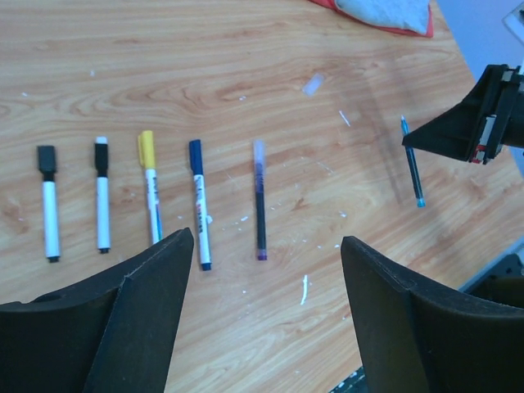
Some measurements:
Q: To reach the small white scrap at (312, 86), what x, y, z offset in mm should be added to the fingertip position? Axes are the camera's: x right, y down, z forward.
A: (64, -176, 294)
